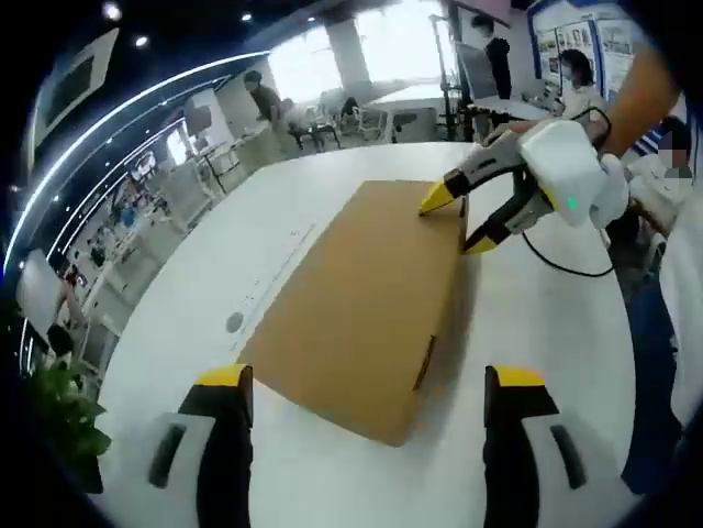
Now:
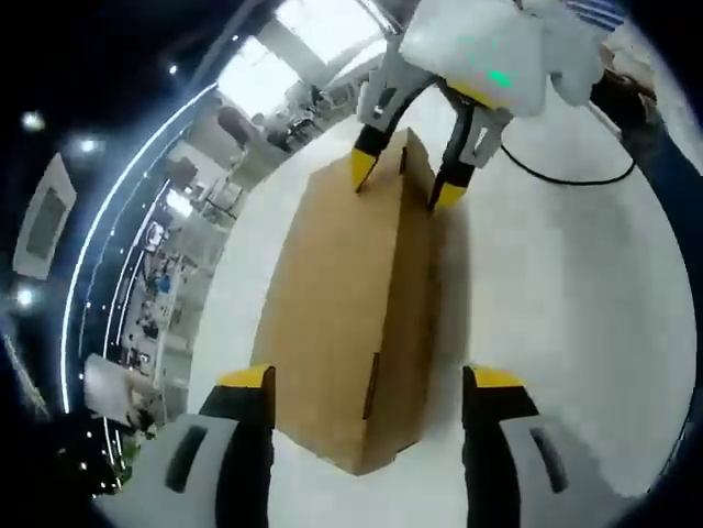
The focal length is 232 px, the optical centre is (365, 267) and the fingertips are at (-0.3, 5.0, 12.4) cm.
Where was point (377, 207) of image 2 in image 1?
[441, 235]
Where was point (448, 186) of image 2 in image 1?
[487, 239]
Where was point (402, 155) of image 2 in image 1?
[462, 203]
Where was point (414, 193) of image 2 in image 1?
[463, 234]
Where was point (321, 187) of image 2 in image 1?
[376, 195]
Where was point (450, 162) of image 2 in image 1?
[495, 223]
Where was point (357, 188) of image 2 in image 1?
[423, 212]
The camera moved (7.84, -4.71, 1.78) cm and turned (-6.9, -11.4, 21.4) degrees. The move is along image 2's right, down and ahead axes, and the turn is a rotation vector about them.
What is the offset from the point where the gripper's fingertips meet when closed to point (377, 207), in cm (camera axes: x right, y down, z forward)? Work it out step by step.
Same point in image 1: (441, 235)
Lens distortion: small
Without the rotation = (441, 235) rotated by (6.9, 11.4, -21.4) degrees = (474, 164)
Disparity in x = 474 - 377 = 97 px
Pixels from centre = 474 - 365 = 109 px
Depth = (focal length · move right - pixels from centre · move ahead) / disparity = (232 · 7.84 - 109 · 1.78) / 97 = (1818.88 - 194.02) / 97 = 1624.86 / 97 = 16.8 cm
Right of the camera ≈ 0.9 cm
Down from the camera ≈ -4.5 cm
Offset = (right, down, depth) - fingertips = (0.9, -4.5, 16.8) - (-0.3, 5.0, 12.4) = (1.2, -9.5, 4.4) cm
Between the fingers? no
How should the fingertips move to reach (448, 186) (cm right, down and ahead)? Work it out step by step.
Same point in image 1: (487, 239)
Lens distortion: too large to triangulate
Depth by eye ≈ 17.3 cm
Right of the camera ≈ 6.8 cm
Down from the camera ≈ -6.7 cm
Offset = (right, down, depth) - fingertips = (6.8, -6.7, 17.3) - (-0.3, 5.0, 12.4) = (7.1, -11.7, 4.9) cm
Between the fingers? no
